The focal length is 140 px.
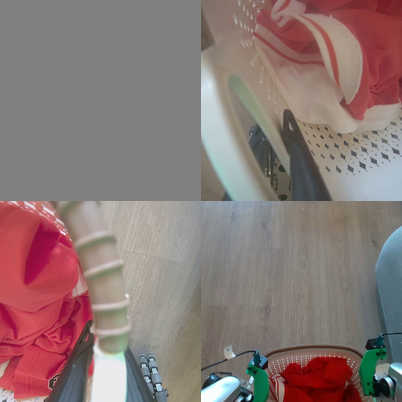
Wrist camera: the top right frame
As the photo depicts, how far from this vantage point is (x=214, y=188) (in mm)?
481

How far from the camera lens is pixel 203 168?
0.435 m

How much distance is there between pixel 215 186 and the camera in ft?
1.569

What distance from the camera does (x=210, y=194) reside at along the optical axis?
0.491 meters

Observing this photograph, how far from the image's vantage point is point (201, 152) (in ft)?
1.335
